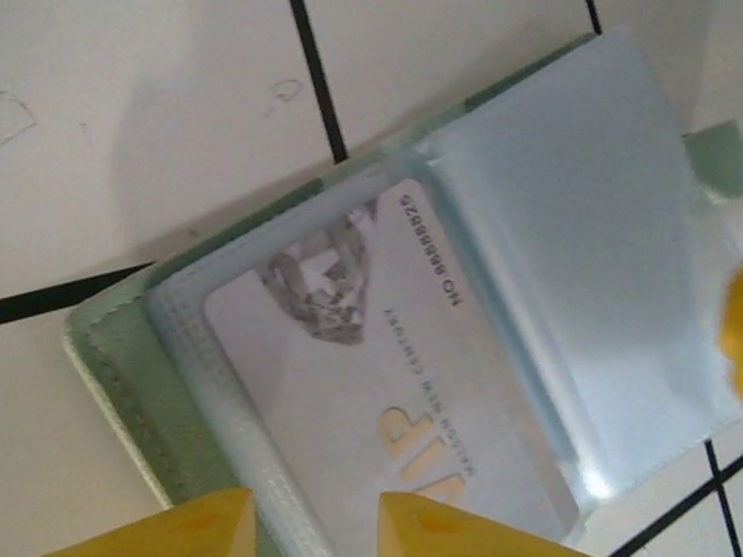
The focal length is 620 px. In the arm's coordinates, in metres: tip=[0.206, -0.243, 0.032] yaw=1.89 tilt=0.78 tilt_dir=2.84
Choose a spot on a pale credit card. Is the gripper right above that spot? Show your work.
Pale credit card: at (359, 339)
Where the gripper would land: (277, 507)
Gap right in the image ≈ 0.017 m
Gap up in the image ≈ 0.029 m
Image right, in the arm's axes = (cos(yaw), sin(yaw)) = (cos(1.89), sin(1.89)) = (-0.314, 0.949)
Image up, in the arm's axes = (-sin(yaw), cos(yaw)) = (-0.949, -0.314)
Move = gap right × image right + gap up × image up = 0.017 × (-0.314, 0.949) + 0.029 × (-0.949, -0.314) = (-0.033, 0.007) m
Goal = tip + move = (0.206, -0.243) + (-0.033, 0.007) = (0.173, -0.236) m
Distance to move = √((-0.033)² + 0.007²) = 0.034 m
Lined up (within 0.02 m)? 0.034 ≥ 0.02, so no
